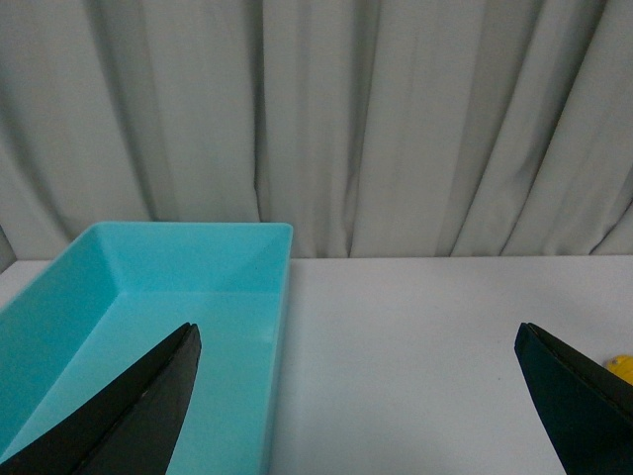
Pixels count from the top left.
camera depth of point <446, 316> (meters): 0.490
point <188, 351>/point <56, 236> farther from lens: point <56, 236>
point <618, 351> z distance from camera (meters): 0.444
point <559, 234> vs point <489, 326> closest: point <489, 326>
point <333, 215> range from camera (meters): 0.550
